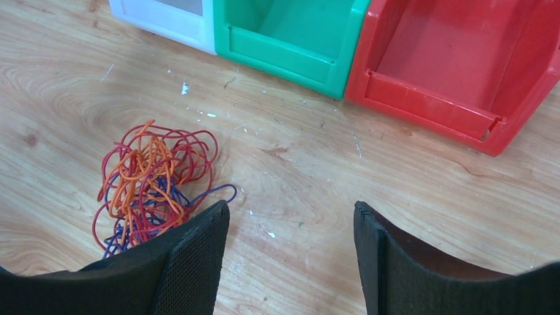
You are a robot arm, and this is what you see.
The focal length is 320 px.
After a top-bottom mirror of this image, would the part of the white bin at (172,15) sit in the left or right half? left
Is the red bin at (461,63)'s pixel x-coordinate greater than half the image width? yes
To lose sight of the red bin at (461,63) as quickly as possible by panning, which way should the camera go, right or left? left
